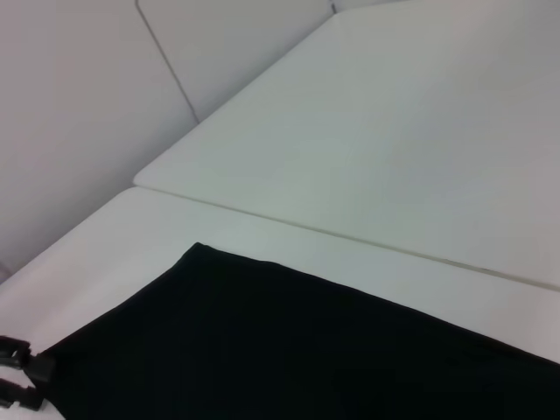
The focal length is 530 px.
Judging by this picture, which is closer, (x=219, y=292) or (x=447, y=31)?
(x=219, y=292)

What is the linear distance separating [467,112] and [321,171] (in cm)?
18.1

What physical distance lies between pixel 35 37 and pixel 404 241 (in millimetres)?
591

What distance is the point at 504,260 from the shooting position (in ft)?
1.387

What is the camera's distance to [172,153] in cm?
85.7

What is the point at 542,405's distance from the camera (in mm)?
324

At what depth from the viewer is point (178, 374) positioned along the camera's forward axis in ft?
1.491

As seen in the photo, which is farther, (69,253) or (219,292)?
(69,253)

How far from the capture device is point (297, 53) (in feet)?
3.315

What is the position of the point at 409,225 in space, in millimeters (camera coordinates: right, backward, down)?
(116, -499, 13)

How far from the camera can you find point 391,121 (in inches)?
26.37

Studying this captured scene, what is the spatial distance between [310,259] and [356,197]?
0.315 feet

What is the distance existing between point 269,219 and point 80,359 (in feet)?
0.783

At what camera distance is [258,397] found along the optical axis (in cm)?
40.7

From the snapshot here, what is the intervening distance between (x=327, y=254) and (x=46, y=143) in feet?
1.645

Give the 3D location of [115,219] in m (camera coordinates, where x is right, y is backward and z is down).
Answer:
(-0.238, -0.746, 0.011)

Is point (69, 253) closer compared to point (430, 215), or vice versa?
point (430, 215)

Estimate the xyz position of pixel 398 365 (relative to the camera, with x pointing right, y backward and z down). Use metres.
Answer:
(0.081, -0.383, 0.111)

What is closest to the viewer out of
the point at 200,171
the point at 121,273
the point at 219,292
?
the point at 219,292

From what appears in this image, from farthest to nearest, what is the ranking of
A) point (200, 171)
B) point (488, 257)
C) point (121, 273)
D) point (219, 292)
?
point (200, 171) > point (121, 273) > point (219, 292) > point (488, 257)

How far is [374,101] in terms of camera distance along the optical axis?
733 millimetres

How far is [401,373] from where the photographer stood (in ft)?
1.238

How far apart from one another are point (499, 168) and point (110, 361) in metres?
0.412
